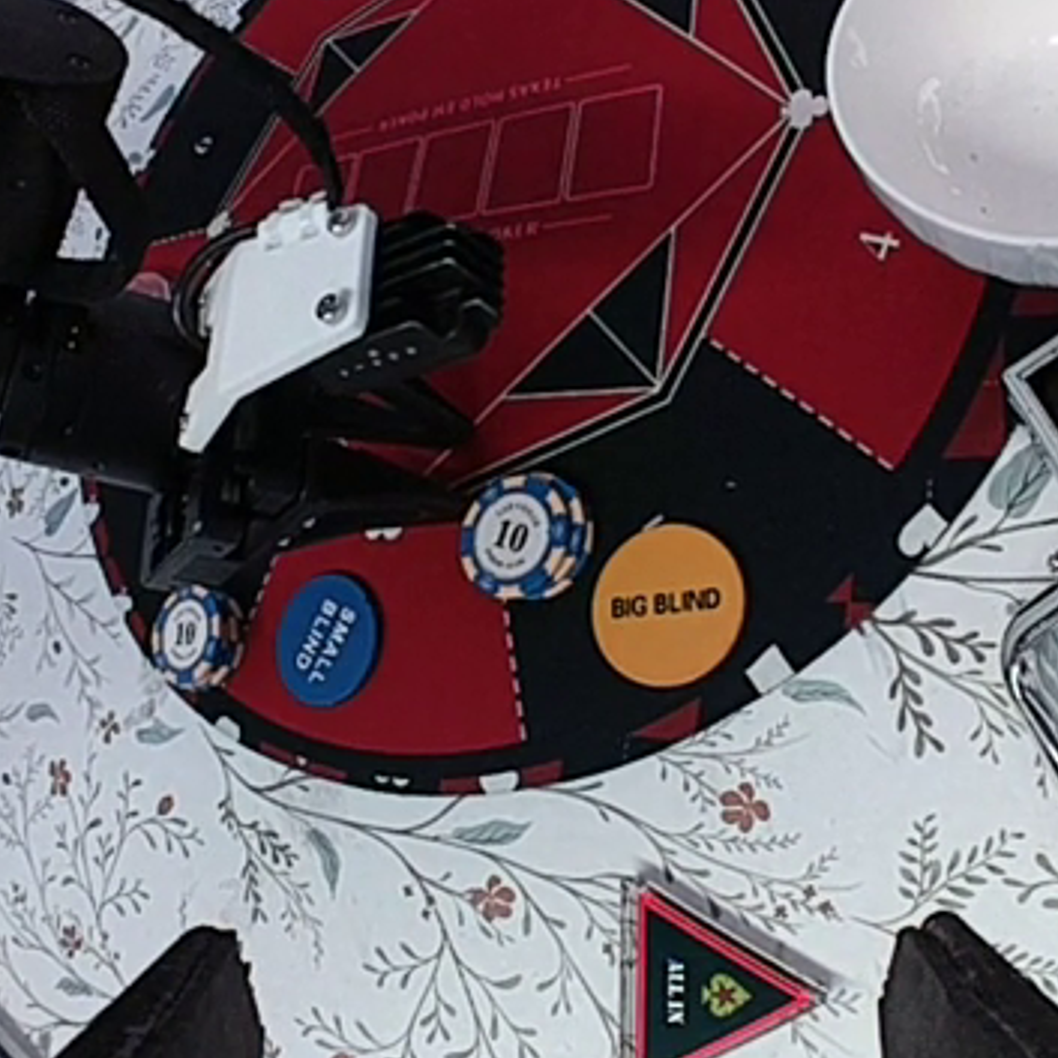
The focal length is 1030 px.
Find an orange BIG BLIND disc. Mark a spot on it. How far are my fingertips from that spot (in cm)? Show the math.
Where the fingertips would meet: at (570, 981), depth ≈ 9.3 cm
Orange BIG BLIND disc: at (666, 603), depth ≈ 29.9 cm
Ahead = object depth - fingertip depth = 29.9 - 9.3 = 20.6 cm
Right of the fingertips ≈ 3.1 cm
Down from the fingertips ≈ -0.9 cm
Total distance = sqrt(ahead^2 + right^2 + down^2) = sqrt(20.6^2 + 3.1^2 + (-0.9)^2) = 20.9 cm
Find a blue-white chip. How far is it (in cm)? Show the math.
Position in the image: (529, 523)
Opposite edges: (462, 541), (590, 531)
Size in pixels = sqrt((590 - 462)^2 + (541 - 531)^2) = 128 px
Actual size ≈ 4.3 cm
Distance from the camera = focal length * actual size / size in pixels = 1030 * 4.3 / 128 = 34.6 cm
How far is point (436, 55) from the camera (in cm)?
43.4
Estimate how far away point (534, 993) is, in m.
0.286
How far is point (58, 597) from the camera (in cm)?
46.1
